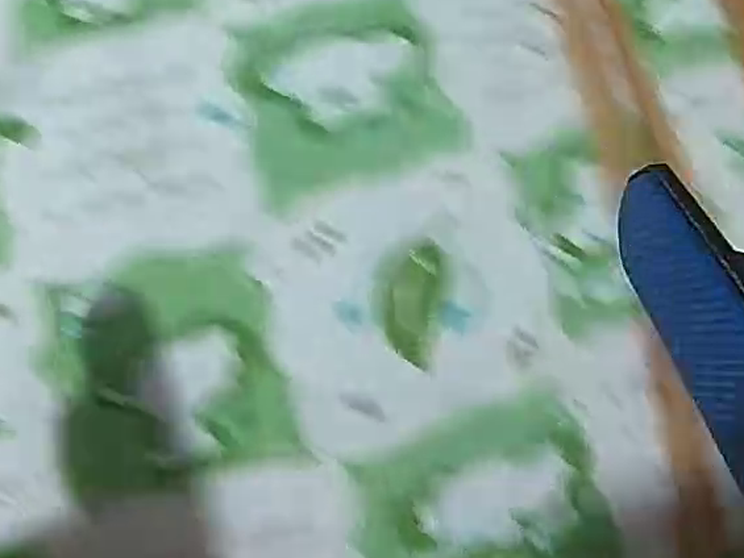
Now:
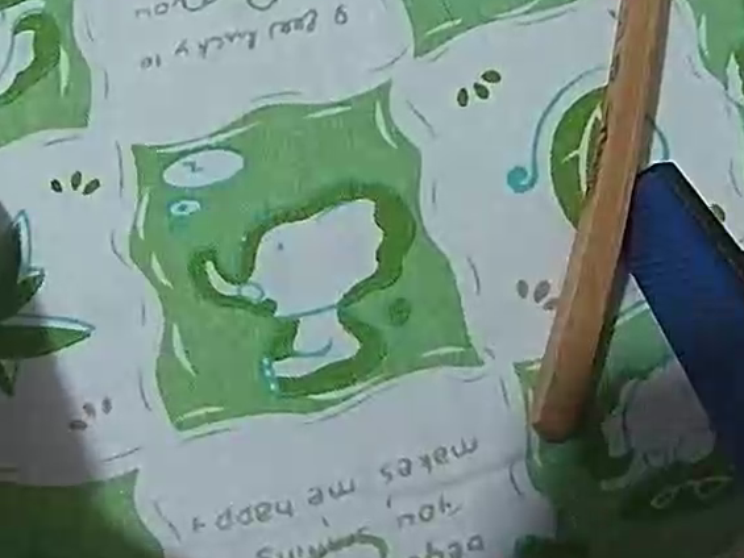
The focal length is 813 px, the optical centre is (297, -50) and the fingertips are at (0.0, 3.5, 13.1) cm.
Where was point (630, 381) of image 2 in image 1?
[440, 475]
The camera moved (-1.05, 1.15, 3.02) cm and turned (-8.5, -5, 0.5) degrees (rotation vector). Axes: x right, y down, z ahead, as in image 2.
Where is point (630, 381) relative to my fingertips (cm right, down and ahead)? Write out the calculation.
Same point in image 1: (440, 475)
Lens distortion: too large to triangulate
Estimated depth ≈ 9.7 cm
Right of the camera ≈ 4.7 cm
Down from the camera ≈ 6.1 cm
Offset = (right, down, depth) - fingertips = (4.7, 6.1, 9.7) - (0.0, 3.5, 13.1) = (4.7, 2.6, -3.4) cm
Between the fingers? maybe
